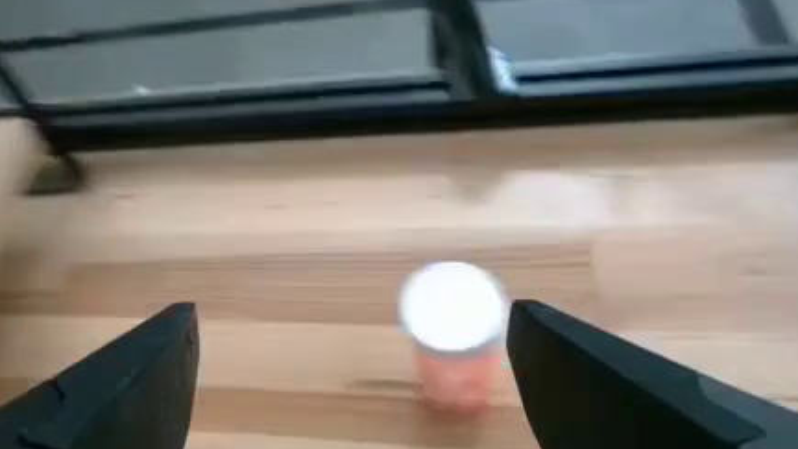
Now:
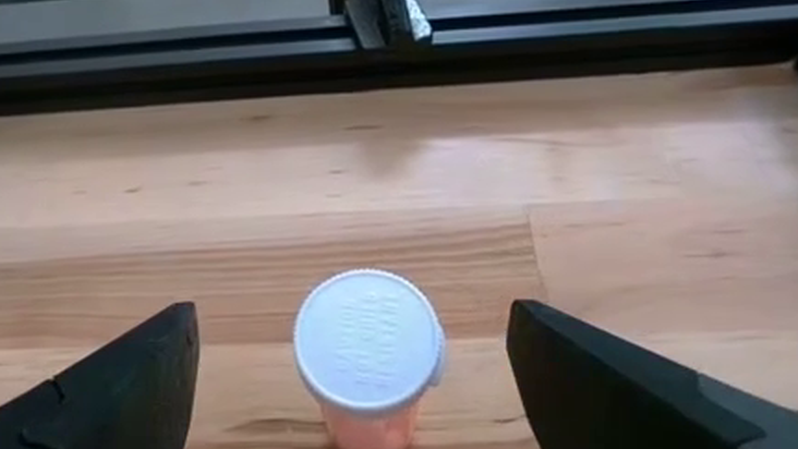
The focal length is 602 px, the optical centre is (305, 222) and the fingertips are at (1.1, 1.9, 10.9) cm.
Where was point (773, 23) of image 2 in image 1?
out of view
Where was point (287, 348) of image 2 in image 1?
[395, 328]
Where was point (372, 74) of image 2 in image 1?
[467, 118]
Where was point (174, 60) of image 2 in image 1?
[309, 107]
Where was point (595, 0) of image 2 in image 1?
[660, 60]
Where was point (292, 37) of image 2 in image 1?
[399, 90]
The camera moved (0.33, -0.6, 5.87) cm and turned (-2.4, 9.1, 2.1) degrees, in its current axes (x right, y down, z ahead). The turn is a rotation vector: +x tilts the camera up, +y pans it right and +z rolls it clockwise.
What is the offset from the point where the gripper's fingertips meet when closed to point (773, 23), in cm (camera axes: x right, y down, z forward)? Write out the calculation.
In image 1: out of view, so can't triangulate
Depth by eye ≈ 19.8 cm
Right of the camera ≈ 15.6 cm
Down from the camera ≈ -6.7 cm
From the fingertips = (right, down, depth) − fingertips = (15.6, -6.7, 19.8) − (1.1, 1.9, 10.9) = (14.5, -8.6, 8.9) cm
Is that point where the fingertips would close? no
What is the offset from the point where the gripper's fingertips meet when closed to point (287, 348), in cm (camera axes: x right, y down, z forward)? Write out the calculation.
In image 1: (395, 328)
Lens distortion: small
Corrected for the turn = (395, 328) rotated by (2.4, -9.1, -2.1) degrees = (302, 300)
Shift in y = 300 − 348 = -48 px
Pixels from centre = 300 − 222 = 78 px
Depth = (focal length × move down − pixels from centre × move ahead) / shift = (602 × (-0.6) − 78 × 5.87) / (-48) = (-361.2 − 457.86) / (-48) = -819.06 / (-48) = 17.1 cm
Right of the camera = (x − centre x) × depth / focal length = (287 − 305) × 17.1 / 602 = -0.5 cm
Down from the camera = (y − centre y) × depth / focal length = (348 − 222) × 17.1 / 602 = 3.6 cm
From the fingertips = (right, down, depth) − fingertips = (-0.5, 3.6, 17.1) − (1.1, 1.9, 10.9) = (-1.6, 1.7, 6.2) cm
Is that point where the fingertips would close? no
